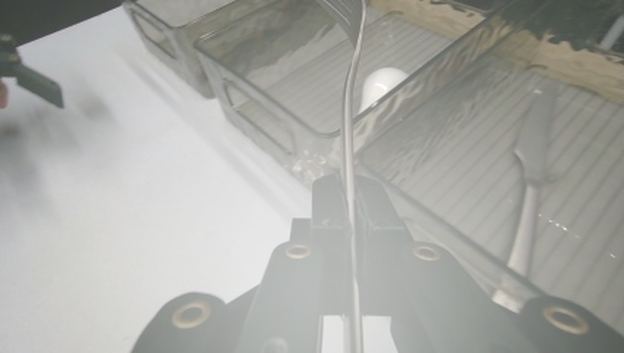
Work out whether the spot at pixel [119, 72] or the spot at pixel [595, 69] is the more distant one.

The spot at pixel [119, 72] is further.

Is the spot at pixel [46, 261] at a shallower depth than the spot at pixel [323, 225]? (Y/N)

N

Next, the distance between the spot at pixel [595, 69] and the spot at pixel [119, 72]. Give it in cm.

Approximately 48.3 cm.

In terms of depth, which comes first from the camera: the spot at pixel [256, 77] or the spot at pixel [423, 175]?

The spot at pixel [423, 175] is closest.

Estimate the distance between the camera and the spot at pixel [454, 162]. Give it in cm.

Approximately 24.9 cm.

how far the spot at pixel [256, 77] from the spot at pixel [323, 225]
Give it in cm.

I get 26.3 cm.

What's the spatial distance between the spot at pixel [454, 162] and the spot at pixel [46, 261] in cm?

About 31.6 cm.

